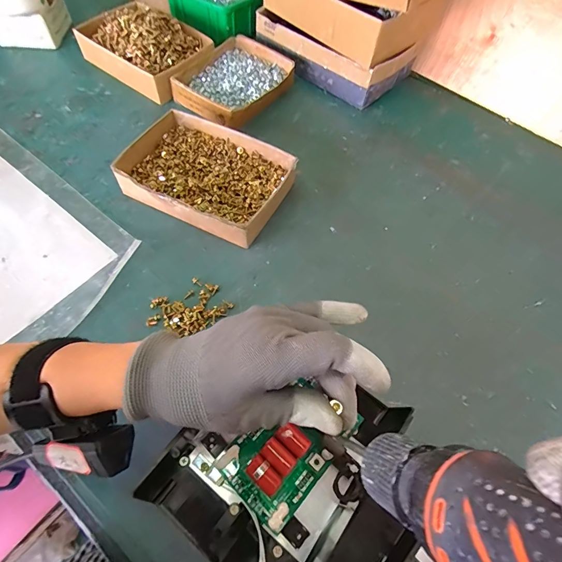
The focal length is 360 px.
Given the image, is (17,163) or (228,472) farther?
(17,163)

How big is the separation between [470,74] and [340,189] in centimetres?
38.4

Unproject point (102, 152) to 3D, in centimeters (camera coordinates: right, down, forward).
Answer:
(-26.9, -19.3, 53.8)

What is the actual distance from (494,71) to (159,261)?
665mm

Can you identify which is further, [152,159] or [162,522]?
[152,159]

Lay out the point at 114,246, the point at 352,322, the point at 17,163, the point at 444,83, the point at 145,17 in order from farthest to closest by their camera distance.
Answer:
the point at 444,83, the point at 145,17, the point at 17,163, the point at 114,246, the point at 352,322

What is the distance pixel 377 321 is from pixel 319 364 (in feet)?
0.854

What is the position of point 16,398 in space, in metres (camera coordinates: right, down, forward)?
(-0.168, 0.074, 0.226)

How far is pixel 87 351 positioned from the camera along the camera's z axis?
0.245m

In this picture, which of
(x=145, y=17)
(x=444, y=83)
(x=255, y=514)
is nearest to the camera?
(x=255, y=514)

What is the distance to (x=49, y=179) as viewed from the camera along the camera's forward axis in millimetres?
501

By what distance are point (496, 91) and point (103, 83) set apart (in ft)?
2.279

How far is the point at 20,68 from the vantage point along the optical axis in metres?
0.623

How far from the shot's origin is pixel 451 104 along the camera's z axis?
661 millimetres

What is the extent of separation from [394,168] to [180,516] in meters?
0.517

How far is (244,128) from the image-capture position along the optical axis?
57.9cm

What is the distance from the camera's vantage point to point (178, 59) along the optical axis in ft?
1.989

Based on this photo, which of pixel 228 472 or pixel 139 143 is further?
pixel 139 143

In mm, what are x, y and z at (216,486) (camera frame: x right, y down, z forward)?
(-53, 168, 292)

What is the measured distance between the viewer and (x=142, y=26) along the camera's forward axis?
58.8 centimetres

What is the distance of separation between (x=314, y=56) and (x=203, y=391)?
61.9cm

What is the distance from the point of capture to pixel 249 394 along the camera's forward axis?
0.195 meters

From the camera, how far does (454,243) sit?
19.47 inches
